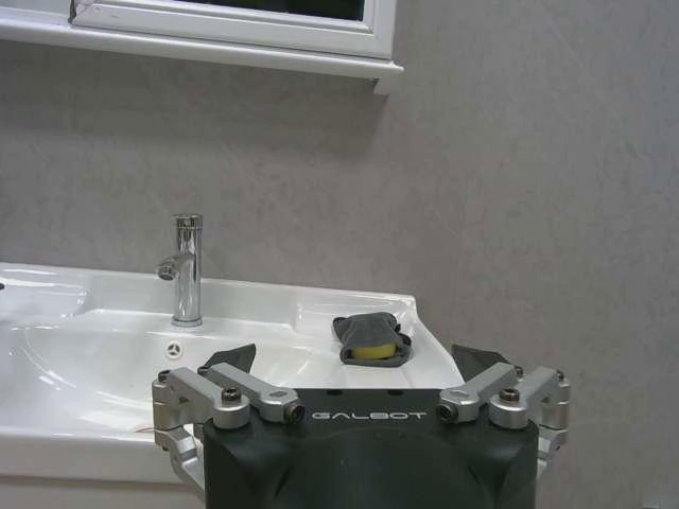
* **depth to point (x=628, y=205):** 78.7 centimetres.
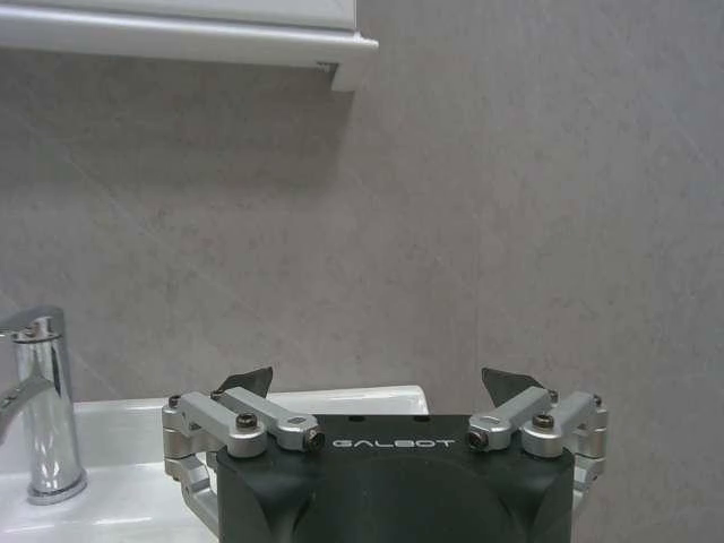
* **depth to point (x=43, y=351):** 41.3 centimetres.
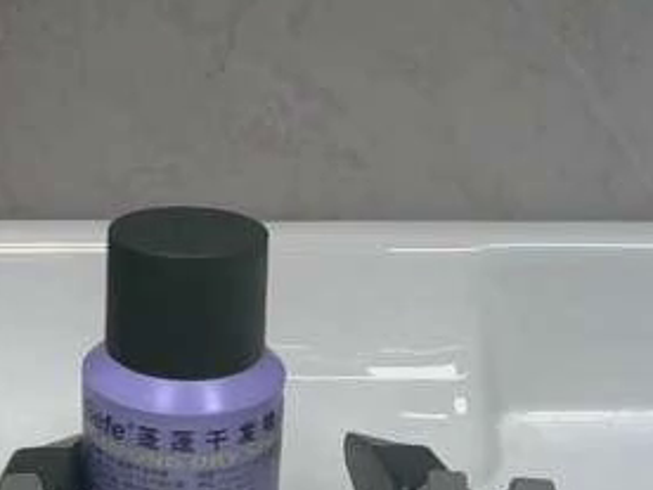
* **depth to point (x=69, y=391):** 32.3 centimetres.
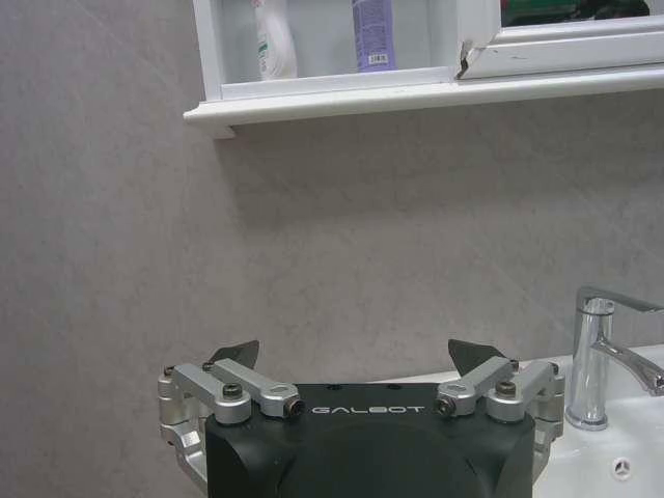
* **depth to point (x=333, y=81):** 44.6 centimetres.
